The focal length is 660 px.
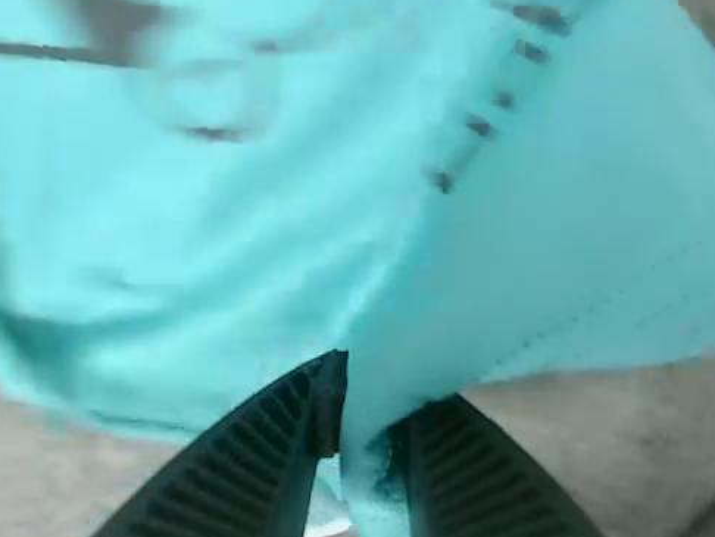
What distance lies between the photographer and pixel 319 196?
0.15 meters

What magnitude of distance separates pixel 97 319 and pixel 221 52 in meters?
0.07

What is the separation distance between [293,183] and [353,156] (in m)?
0.01

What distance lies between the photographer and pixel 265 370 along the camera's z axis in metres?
0.17

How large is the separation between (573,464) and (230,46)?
0.486 ft

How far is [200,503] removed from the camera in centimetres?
9.1

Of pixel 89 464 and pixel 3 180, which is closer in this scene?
pixel 3 180

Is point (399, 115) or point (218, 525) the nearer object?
point (218, 525)

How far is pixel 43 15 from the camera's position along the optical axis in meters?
0.15

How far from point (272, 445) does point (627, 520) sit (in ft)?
0.48

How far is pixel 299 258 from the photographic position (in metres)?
0.16

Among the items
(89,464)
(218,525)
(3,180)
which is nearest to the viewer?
(218,525)

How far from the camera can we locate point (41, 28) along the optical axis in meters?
0.15

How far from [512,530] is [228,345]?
0.334 ft

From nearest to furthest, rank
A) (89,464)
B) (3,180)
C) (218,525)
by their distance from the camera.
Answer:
(218,525) → (3,180) → (89,464)

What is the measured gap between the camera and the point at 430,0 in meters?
0.13

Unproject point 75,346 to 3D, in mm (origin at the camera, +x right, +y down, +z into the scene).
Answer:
(-74, 21, 182)

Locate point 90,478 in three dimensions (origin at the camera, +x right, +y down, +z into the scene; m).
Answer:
(-0.081, 0.064, 0.211)

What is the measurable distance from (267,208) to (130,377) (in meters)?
0.06

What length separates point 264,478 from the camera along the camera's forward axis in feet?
0.32

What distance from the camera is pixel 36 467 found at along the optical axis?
21.0 cm

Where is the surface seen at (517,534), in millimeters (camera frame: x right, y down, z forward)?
(21, 35, 85)

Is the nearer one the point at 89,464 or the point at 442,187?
the point at 442,187
